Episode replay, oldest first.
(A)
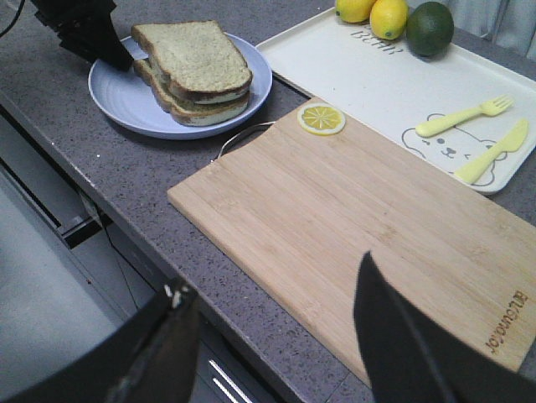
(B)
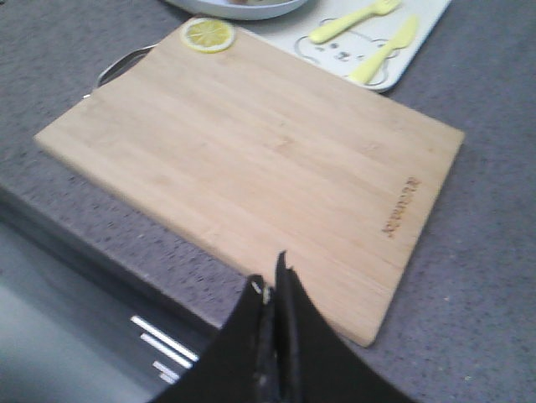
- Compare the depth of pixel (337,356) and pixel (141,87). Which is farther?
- pixel (141,87)
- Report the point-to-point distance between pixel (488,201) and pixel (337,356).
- about 14.7 inches
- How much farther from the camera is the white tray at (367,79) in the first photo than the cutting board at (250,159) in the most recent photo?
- 8.4 inches
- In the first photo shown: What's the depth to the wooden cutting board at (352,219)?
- about 16.0 inches
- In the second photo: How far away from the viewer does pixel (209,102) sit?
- about 16.0 inches
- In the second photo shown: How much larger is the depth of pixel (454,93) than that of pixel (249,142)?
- about 3.8 inches
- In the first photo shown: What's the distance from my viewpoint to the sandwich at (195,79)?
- about 18.7 inches
